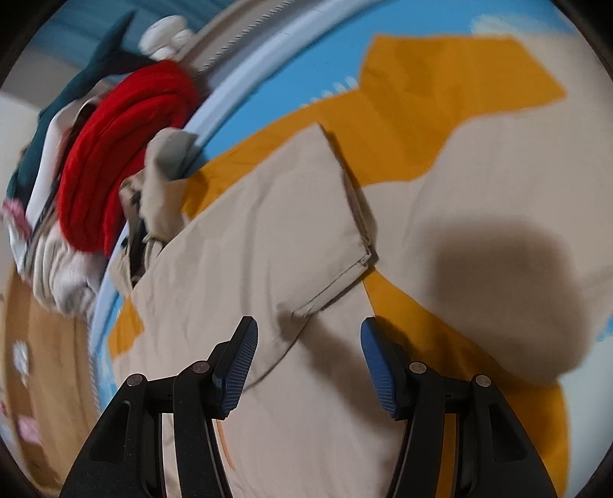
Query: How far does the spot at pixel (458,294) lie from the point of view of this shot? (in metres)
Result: Somewhere near 0.088 m.
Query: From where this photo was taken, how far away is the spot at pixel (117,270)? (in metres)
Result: It's 0.282 m away.
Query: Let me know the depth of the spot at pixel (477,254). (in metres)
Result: The depth is 0.079 m.
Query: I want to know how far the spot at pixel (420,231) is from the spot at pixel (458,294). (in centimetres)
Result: It comes to 3.5 cm.
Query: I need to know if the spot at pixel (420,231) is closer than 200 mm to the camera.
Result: Yes
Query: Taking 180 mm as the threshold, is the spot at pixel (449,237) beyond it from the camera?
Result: No
